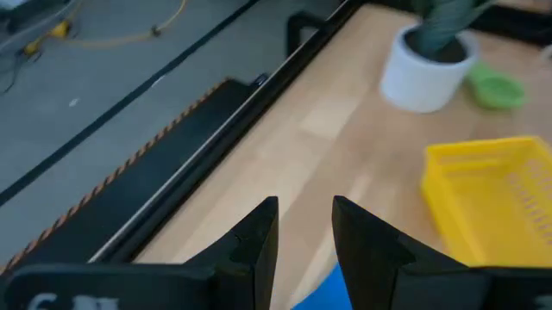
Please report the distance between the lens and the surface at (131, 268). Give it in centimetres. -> Roughly 3.6 cm from the viewpoint.
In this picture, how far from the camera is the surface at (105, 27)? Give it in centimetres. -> 220.6 cm from the camera.
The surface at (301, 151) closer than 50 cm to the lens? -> Yes.
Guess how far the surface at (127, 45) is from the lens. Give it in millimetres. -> Looks like 2047 mm.
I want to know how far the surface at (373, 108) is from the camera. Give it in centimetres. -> Estimated at 38.1 cm.
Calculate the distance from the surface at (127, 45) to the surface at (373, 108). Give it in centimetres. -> It comes to 221.8 cm.
